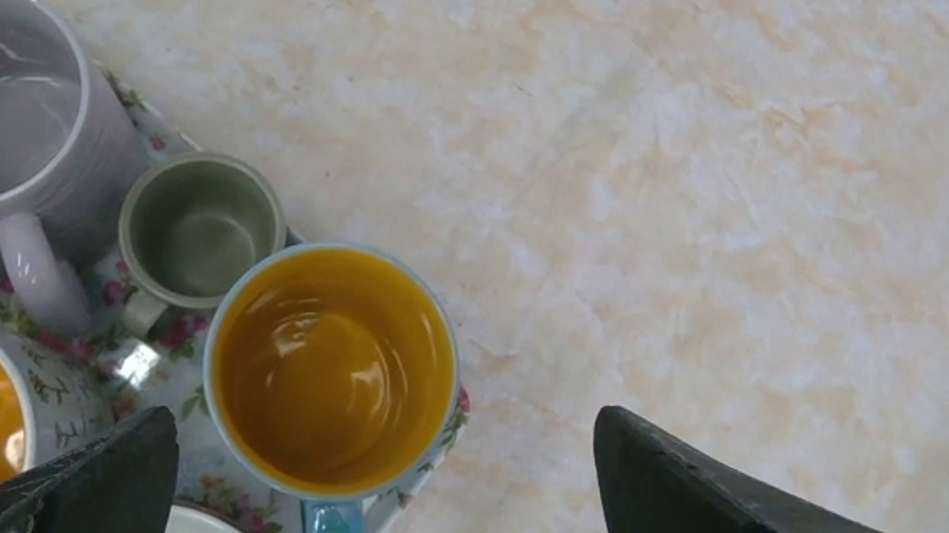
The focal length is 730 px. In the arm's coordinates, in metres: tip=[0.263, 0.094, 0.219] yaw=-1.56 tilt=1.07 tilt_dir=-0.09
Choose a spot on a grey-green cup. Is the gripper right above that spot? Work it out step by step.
Grey-green cup: at (199, 218)
Going straight down, the gripper lands at: (313, 447)
Error right in the image ≈ -0.056 m
Error up in the image ≈ 0.104 m
Image right, in the arm's axes = (cos(yaw), sin(yaw)) = (cos(-1.56), sin(-1.56)) = (0.011, -1.000)
Image up, in the arm's axes = (-sin(yaw), cos(yaw)) = (1.000, 0.011)
Move = error right · image right + error up · image up = -0.056 · (0.011, -1.000) + 0.104 · (1.000, 0.011) = (0.103, 0.057) m
New position = tip + move = (0.263, 0.094) + (0.103, 0.057) = (0.366, 0.151) m
Length of the move = √(0.103² + 0.057²) = 0.118 m
Lined up (within 0.02 m)? 0.118 ≥ 0.02, so no
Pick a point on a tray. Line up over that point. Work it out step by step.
Tray: at (151, 373)
Going straight down, the gripper lands at: (313, 447)
Error right in the image ≈ -0.075 m
Error up in the image ≈ 0.033 m
Image right, in the arm's axes = (cos(yaw), sin(yaw)) = (cos(-1.56), sin(-1.56)) = (0.011, -1.000)
Image up, in the arm's axes = (-sin(yaw), cos(yaw)) = (1.000, 0.011)
Move = error right · image right + error up · image up = -0.075 · (0.011, -1.000) + 0.033 · (1.000, 0.011) = (0.032, 0.075) m
New position = tip + move = (0.263, 0.094) + (0.032, 0.075) = (0.295, 0.169) m
Length of the move = √(0.032² + 0.075²) = 0.082 m
Already lined up (within 0.02 m)? 0.082 ≥ 0.02, so no
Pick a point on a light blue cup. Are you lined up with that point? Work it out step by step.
Light blue cup: at (333, 493)
Going straight down, the gripper lands at: (313, 447)
Error right in the image ≈ -0.001 m
Error up in the image ≈ -0.017 m
Image right, in the arm's axes = (cos(yaw), sin(yaw)) = (cos(-1.56), sin(-1.56)) = (0.011, -1.000)
Image up, in the arm's axes = (-sin(yaw), cos(yaw)) = (1.000, 0.011)
Move = error right · image right + error up · image up = -0.001 · (0.011, -1.000) + (-0.017) · (1.000, 0.011) = (-0.017, 0.001) m
New position = tip + move = (0.263, 0.094) + (-0.017, 0.001) = (0.246, 0.095) m
Length of the move = √((-0.017)² + 0.001²) = 0.017 m
Lined up (within 0.02 m)? 0.017 < 0.02, so yes
